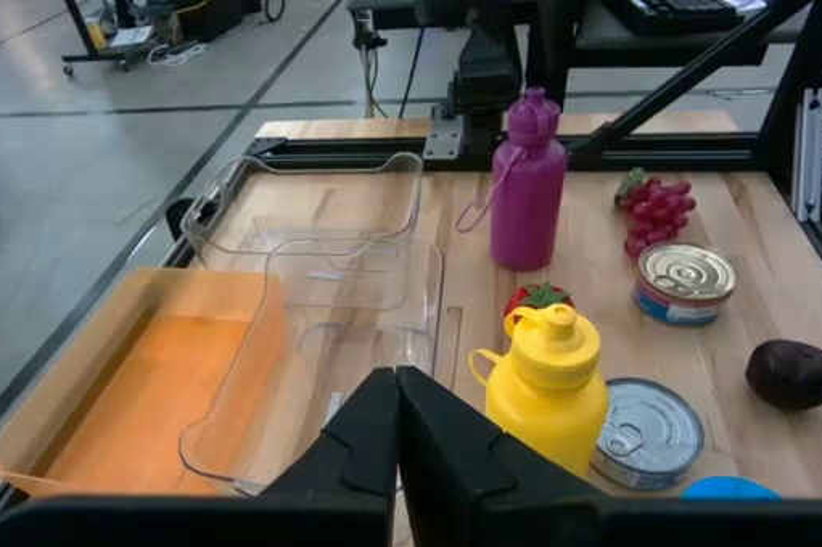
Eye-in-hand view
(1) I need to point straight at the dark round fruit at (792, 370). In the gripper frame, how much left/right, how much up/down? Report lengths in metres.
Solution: It's 0.334 metres to the right and 0.138 metres down in the gripper's frame.
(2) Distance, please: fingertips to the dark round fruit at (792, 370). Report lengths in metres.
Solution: It measures 0.446 metres.
